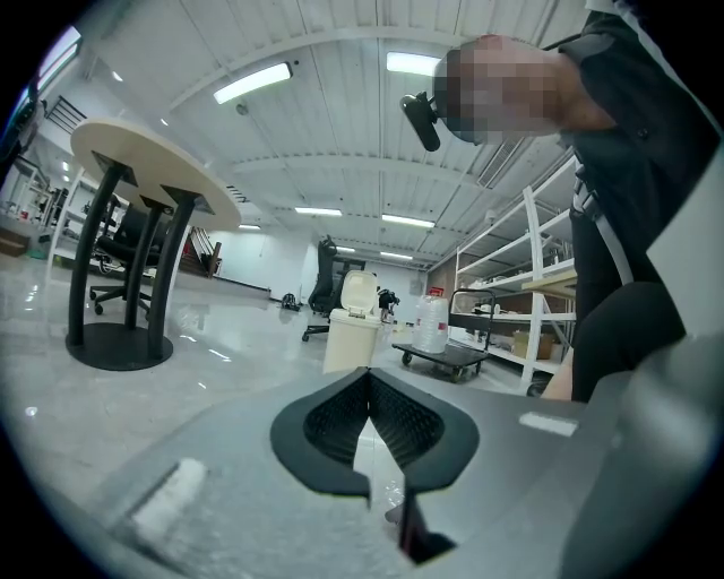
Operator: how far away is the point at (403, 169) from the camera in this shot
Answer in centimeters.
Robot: Depth: 248.4 cm.
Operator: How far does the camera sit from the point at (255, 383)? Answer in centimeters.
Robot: That's 62.3 cm.
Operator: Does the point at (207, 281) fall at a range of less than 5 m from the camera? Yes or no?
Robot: yes
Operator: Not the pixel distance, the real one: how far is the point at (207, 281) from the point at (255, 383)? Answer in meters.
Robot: Around 4.188 m, point to point.
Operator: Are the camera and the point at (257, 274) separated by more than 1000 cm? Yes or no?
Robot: no
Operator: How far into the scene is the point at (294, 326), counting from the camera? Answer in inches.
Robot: Maybe 87.2 in.
